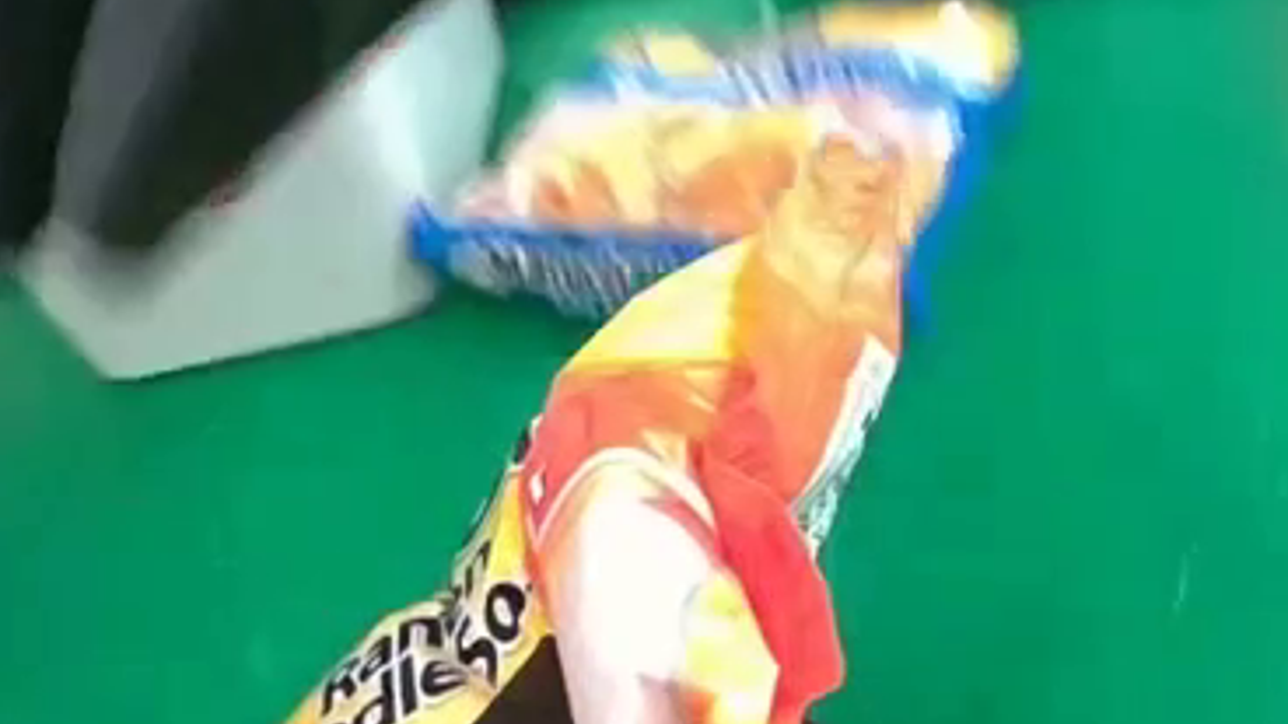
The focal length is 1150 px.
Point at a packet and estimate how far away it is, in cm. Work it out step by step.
Pixel: (642, 176)
Opposite edges: (416, 257), (1009, 23)
Size in pixels = √((1009 − 416)² + (257 − 23)²) = 637 px
Physical size ≈ 15.9 cm
Depth = focal length × physical size ÷ size in pixels = 1150 × 15.9 ÷ 637 = 28.7 cm
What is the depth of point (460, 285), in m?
0.33
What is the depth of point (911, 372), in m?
0.25
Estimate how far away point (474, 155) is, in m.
0.36
